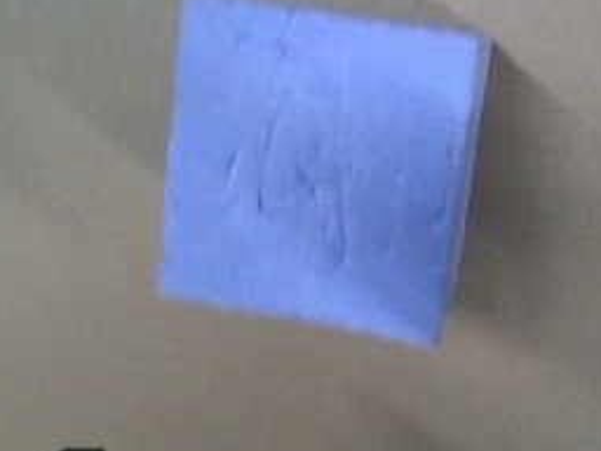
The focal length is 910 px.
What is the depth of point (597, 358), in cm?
24.1
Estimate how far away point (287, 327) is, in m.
0.248
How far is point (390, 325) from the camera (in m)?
0.183
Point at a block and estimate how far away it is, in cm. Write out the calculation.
Pixel: (325, 128)
Opposite edges: (292, 318), (339, 14)
Span in the image = sqrt((339 - 292)**2 + (318 - 14)**2) = 308 px
True span ~ 6.2 cm
Depth = focal length * true span / span in the image = 910 * 6.2 / 308 = 18.3 cm
